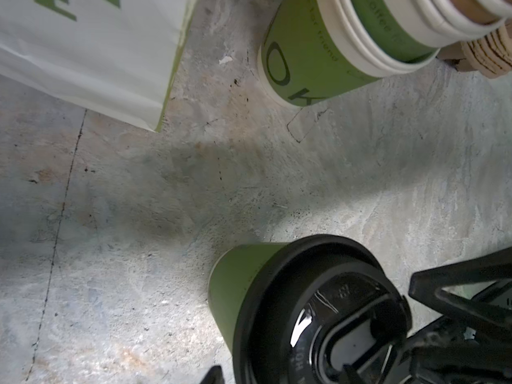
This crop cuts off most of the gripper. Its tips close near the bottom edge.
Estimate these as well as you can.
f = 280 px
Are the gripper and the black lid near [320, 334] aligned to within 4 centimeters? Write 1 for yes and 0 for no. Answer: 1
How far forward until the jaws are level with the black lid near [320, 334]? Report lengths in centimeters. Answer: 1.7
